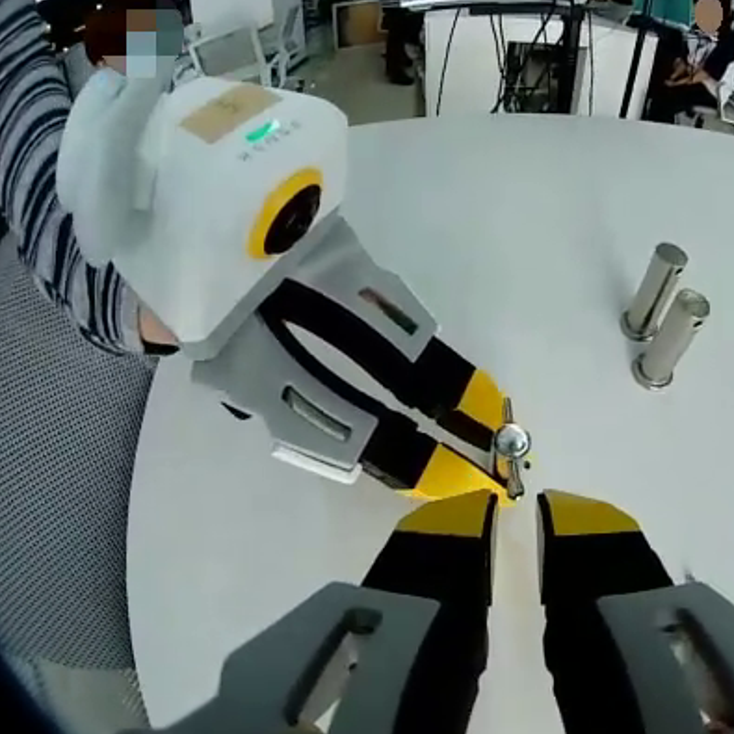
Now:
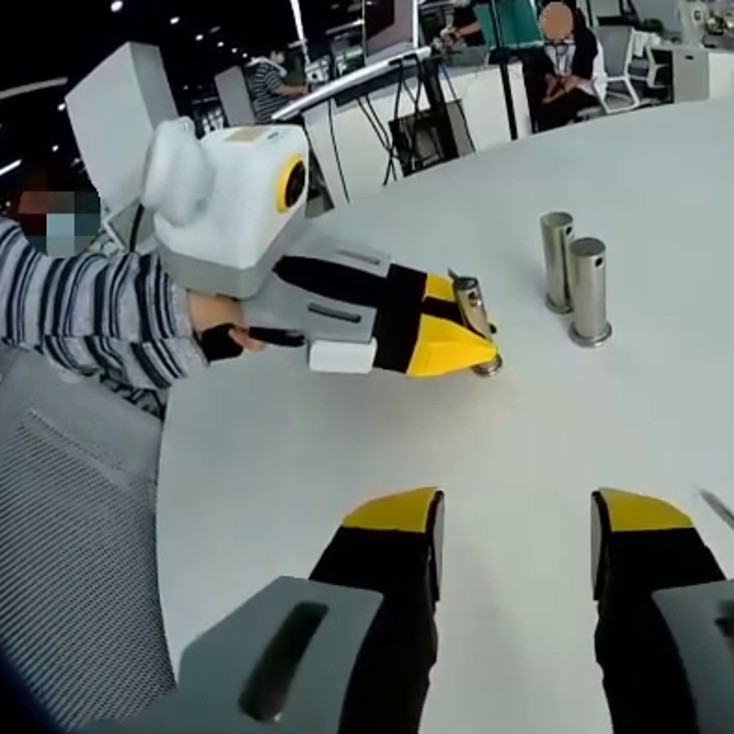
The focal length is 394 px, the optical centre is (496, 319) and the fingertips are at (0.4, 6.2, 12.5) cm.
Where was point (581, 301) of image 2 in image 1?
[661, 344]
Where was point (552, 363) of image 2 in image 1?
[607, 390]
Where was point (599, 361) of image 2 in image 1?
[651, 407]
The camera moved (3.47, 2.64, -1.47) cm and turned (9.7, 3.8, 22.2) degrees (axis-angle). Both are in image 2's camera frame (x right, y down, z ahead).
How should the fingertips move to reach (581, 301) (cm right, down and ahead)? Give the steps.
Match in image 1: (661, 344)
Lens distortion: too large to triangulate
Depth by eye ≈ 21.7 cm
Right of the camera = (x − centre x) × depth / focal length = (581 − 496) × 21.7 / 394 = 4.7 cm
Down from the camera = (y − centre y) × depth / focal length = (301 − 319) × 21.7 / 394 = -1.0 cm
From the fingertips = (right, down, depth) − fingertips = (4.7, -1.0, 21.7) − (0.4, 6.2, 12.5) = (4.3, -7.2, 9.2) cm
If I closed now, would that point be between the fingertips? no
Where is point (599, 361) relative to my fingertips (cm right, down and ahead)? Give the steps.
Match in image 1: (651, 407)
Lens distortion: too large to triangulate
Depth by eye ≈ 22.5 cm
Right of the camera = (x − centre x) × depth / focal length = (599 − 496) × 22.5 / 394 = 5.9 cm
Down from the camera = (y − centre y) × depth / focal length = (361 − 319) × 22.5 / 394 = 2.4 cm
From the fingertips = (right, down, depth) − fingertips = (5.9, 2.4, 22.5) − (0.4, 6.2, 12.5) = (5.5, -3.8, 10.0) cm
If I closed now, would that point be between the fingertips? no
